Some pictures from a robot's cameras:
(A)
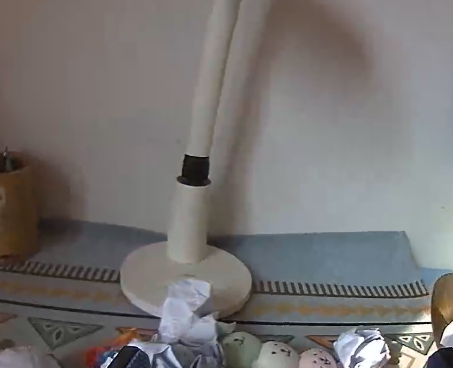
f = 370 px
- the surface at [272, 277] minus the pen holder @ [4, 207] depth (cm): 8.6
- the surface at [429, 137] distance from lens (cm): 49.8
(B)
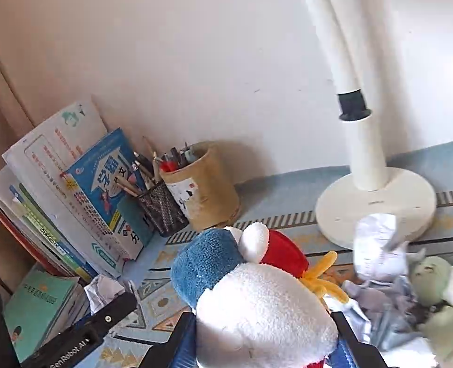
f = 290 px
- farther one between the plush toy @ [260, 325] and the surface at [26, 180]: surface at [26, 180]
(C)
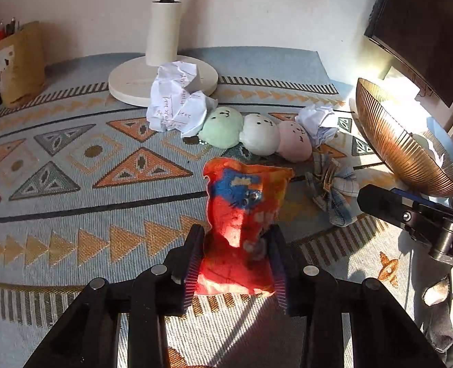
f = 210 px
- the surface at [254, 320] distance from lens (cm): 11.5
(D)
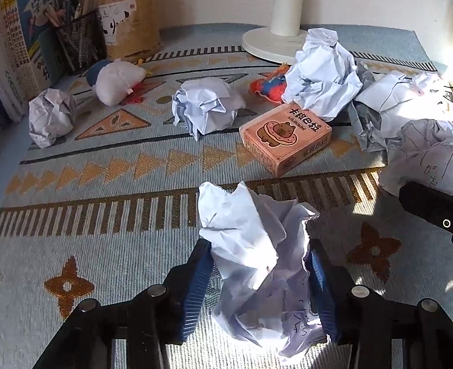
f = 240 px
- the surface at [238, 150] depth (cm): 19.3
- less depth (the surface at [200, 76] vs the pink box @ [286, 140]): pink box @ [286, 140]
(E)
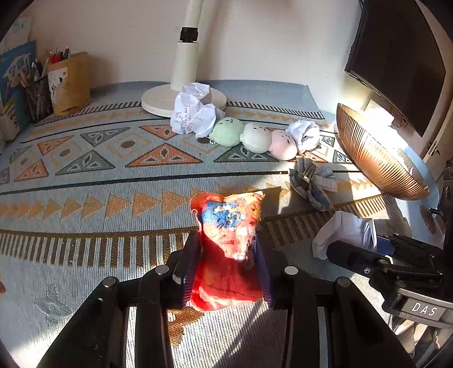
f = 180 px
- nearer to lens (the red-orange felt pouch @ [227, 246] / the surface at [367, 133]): red-orange felt pouch @ [227, 246]
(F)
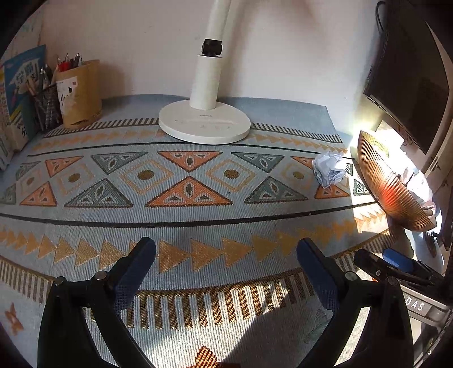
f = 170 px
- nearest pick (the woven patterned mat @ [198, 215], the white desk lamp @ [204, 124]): woven patterned mat
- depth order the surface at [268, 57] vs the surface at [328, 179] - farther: surface at [268, 57]
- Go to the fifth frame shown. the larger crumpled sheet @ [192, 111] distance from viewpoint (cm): 19.7
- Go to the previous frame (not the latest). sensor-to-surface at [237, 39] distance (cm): 31.3
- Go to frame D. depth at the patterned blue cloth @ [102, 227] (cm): 15.2
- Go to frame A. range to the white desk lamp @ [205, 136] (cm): 41.5
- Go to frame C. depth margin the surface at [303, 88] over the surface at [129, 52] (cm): 6.1
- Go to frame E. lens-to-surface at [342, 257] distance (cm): 10.8
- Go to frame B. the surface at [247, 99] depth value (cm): 43.0
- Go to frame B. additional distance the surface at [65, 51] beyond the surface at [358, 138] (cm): 16.2
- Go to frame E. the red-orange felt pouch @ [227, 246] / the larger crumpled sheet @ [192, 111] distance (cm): 15.8
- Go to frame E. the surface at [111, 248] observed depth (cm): 11.3
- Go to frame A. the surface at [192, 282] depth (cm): 32.7
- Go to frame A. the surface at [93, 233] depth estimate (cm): 49.9
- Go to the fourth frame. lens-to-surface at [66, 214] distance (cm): 15.9
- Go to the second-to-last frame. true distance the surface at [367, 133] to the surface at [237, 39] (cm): 33.2
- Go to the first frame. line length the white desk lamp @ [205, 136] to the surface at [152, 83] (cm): 11.6
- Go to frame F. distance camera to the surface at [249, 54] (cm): 28.5
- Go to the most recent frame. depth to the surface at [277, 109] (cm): 36.7
